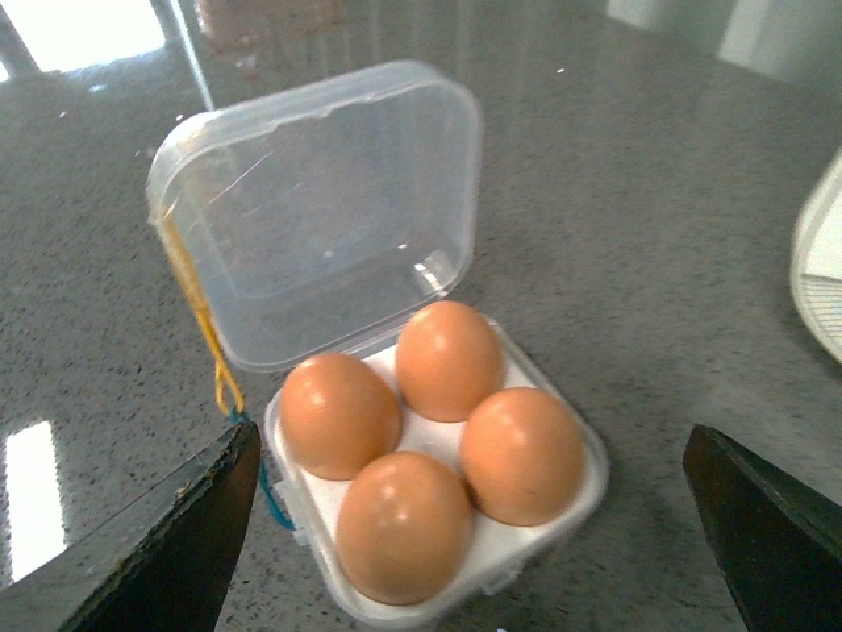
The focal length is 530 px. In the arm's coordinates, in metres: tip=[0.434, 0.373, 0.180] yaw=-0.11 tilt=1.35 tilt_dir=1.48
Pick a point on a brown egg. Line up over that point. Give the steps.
Brown egg: at (401, 524)
Spot straight below the gripper: (463, 597)
Offset right in the picture ≈ -0.016 m
Offset up in the picture ≈ 0.011 m
Picture right, in the arm's axes = (cos(yaw), sin(yaw)) = (cos(-0.11), sin(-0.11)) = (0.994, -0.110)
Picture up, in the arm's axes = (-sin(yaw), cos(yaw)) = (0.110, 0.994)
Move = offset right × picture right + offset up × picture up = -0.016 × (0.994, -0.110) + 0.011 × (0.110, 0.994) = (-0.015, 0.013) m
Target = tip + move = (0.434, 0.373) + (-0.015, 0.013) = (0.419, 0.386) m
Length of the move = √((-0.015)² + 0.013²) = 0.01985 m
Lined up before the move (within 0.02 m)? 0.01985 < 0.02, so yes
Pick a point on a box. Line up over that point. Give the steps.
Box: at (586, 487)
Spot straight below the gripper: (463, 597)
Offset right in the picture ≈ 0.043 m
Offset up in the picture ≈ 0.033 m
Picture right, in the arm's axes = (cos(yaw), sin(yaw)) = (cos(-0.11), sin(-0.11)) = (0.994, -0.110)
Picture up, in the arm's axes = (-sin(yaw), cos(yaw)) = (0.110, 0.994)
Move = offset right × picture right + offset up × picture up = 0.043 × (0.994, -0.110) + 0.033 × (0.110, 0.994) = (0.046, 0.028) m
Target = tip + move = (0.434, 0.373) + (0.046, 0.028) = (0.480, 0.401) m
Length of the move = √(0.046² + 0.028²) = 0.054 m
Lined up before the move (within 0.02 m)? 0.054 ≥ 0.02, so no
